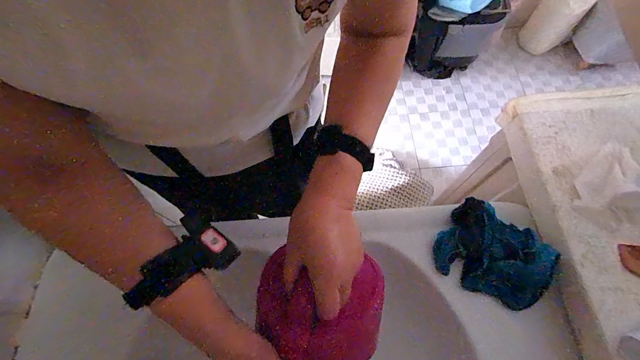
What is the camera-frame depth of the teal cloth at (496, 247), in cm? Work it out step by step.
Opposite edges: (438, 232), (542, 297)
True span across the line of sight: about 18.1 cm
Span in the image = sqrt((542 - 438)^2 + (297 - 232)^2) = 123 px
Focal length: about 300 px
Distance from the camera = focal length * true span / span in the image = 300 * 18.1 / 123 = 44.1 cm
